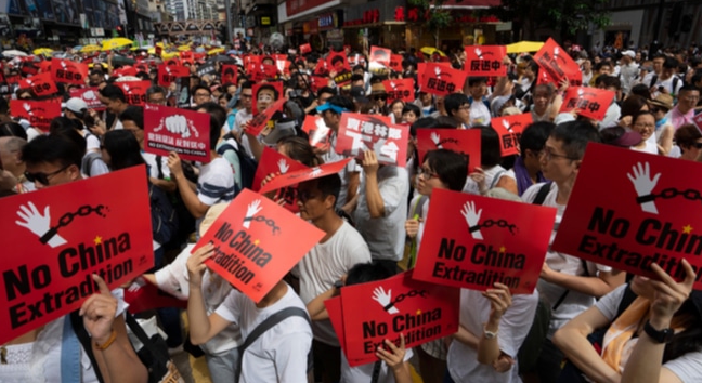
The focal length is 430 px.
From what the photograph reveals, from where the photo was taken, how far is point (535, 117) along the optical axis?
560 cm

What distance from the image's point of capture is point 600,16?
1618 centimetres

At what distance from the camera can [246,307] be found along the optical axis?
203 centimetres

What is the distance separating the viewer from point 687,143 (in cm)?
363

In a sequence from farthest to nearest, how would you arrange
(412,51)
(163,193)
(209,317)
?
(412,51) → (163,193) → (209,317)

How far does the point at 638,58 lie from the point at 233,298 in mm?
17420

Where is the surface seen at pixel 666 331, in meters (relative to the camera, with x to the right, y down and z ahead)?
(0.97, 0.43, 1.30)

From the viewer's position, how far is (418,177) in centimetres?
274

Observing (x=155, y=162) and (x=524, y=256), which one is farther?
(x=155, y=162)

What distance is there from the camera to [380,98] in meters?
6.84

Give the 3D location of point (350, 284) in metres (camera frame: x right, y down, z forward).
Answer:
(0.00, 0.43, 2.03)

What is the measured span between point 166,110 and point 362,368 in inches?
100

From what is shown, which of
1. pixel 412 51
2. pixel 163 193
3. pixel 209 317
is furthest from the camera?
pixel 412 51

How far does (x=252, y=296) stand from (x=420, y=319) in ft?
2.52

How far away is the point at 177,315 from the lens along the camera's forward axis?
12.0ft

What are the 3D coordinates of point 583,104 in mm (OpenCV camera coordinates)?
(2758, -1036, 4977)

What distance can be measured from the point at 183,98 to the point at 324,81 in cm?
285

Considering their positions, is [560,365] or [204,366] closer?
[560,365]

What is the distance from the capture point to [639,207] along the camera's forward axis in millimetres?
1499

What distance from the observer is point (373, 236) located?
3.37 meters

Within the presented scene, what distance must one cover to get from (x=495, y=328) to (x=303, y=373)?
84 cm

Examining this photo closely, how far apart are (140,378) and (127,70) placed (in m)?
11.6

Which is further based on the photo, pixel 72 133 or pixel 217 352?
pixel 72 133
